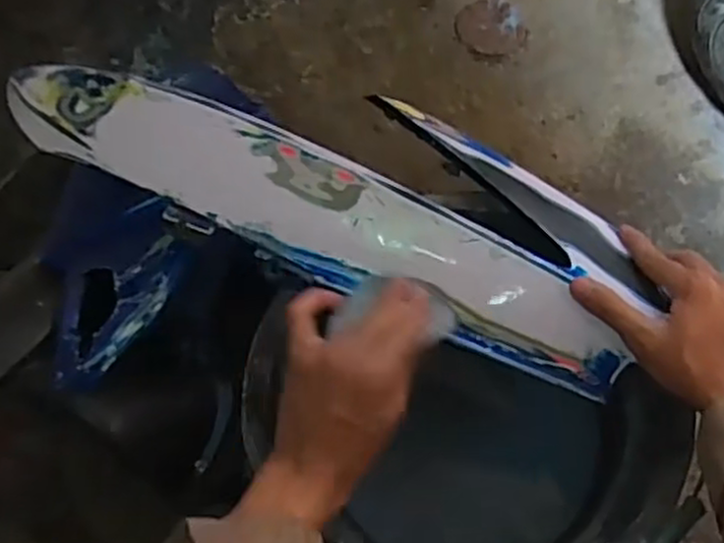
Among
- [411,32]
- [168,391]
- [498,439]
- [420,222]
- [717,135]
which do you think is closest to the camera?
[420,222]

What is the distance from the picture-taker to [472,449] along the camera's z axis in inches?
31.39

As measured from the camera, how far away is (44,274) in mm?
719

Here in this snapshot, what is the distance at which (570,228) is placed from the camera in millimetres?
554

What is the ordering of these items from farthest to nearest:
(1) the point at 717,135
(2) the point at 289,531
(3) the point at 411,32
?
(3) the point at 411,32, (1) the point at 717,135, (2) the point at 289,531

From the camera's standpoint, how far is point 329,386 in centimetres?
45.8

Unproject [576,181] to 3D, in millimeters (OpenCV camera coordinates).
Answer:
(269, -112, 894)

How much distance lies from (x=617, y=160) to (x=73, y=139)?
61.2cm

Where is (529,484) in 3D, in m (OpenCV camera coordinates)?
(0.185, 0.235, 0.773)

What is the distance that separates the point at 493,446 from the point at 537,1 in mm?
635

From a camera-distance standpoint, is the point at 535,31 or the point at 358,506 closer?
the point at 358,506

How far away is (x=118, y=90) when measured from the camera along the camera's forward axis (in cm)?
65.6

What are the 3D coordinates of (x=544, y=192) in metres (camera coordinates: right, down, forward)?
(0.145, -0.063, 0.571)

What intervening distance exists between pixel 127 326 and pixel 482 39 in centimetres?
60.5

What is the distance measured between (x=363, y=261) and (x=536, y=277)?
0.423 ft

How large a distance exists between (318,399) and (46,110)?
39.8cm

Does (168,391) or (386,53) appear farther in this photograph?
(386,53)

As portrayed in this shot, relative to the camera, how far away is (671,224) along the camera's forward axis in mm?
859

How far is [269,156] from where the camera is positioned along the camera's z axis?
1.903 ft

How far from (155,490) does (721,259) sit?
26.74 inches

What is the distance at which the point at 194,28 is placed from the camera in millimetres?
1075

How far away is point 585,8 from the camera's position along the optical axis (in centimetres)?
103.1

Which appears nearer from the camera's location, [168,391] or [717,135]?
[168,391]
